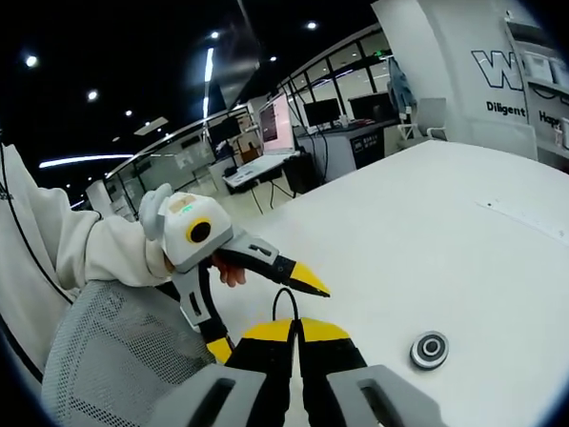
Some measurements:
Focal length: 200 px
The distance from the camera to the point at (324, 298) is 26.0 centimetres.
Seen from the camera, the point at (186, 335) lies at a depth of 23.1 centimetres.
Looking through the camera, the point at (327, 326) is about 8.7 centimetres away.
Seen from the camera, of the point at (192, 220) and the point at (254, 261) the further one is the point at (254, 261).
Looking at the point at (356, 363) and the point at (436, 358), the camera sits closer to the point at (356, 363).
The 3D distance between the point at (324, 298) and the point at (192, 220) comes to 20.2 centimetres.
